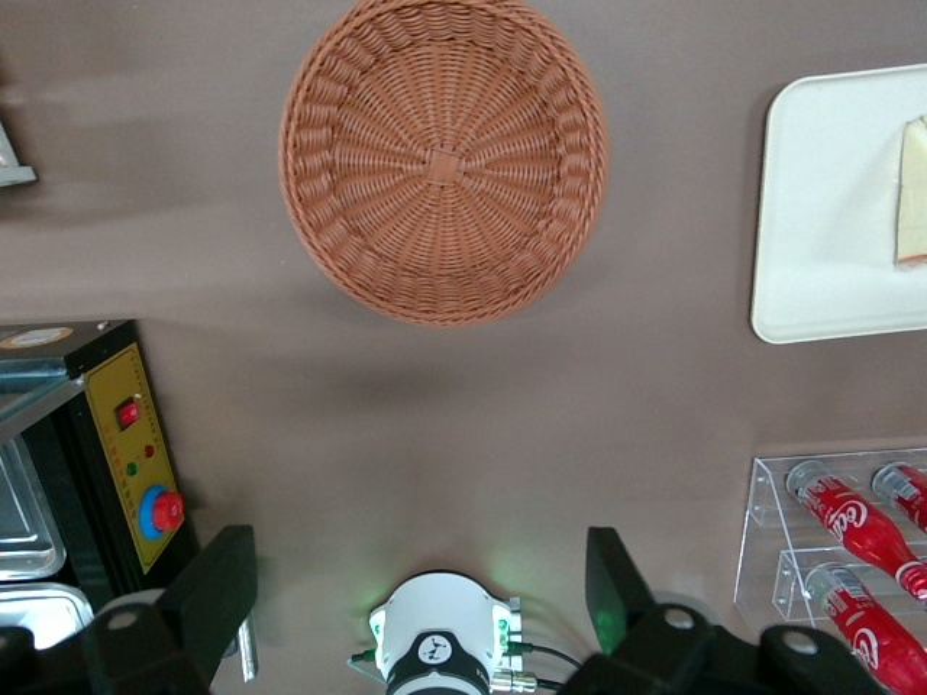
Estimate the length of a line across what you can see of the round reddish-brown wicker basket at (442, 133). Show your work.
Actual size ≈ 28.7 cm
Edge pixels: (281, 162), (606, 162)
Size in the image = 606 - 281 = 325 px
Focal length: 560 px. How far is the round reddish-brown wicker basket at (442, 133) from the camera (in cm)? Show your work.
Depth = focal length · actual size / size in the image = 560 · 28.7 / 325 = 49.5 cm
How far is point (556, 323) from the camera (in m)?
0.61
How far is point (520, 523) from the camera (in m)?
0.71
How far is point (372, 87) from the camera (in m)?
0.51
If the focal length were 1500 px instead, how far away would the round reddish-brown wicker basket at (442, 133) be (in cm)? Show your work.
Depth = focal length · actual size / size in the image = 1500 · 28.7 / 325 = 132.5 cm
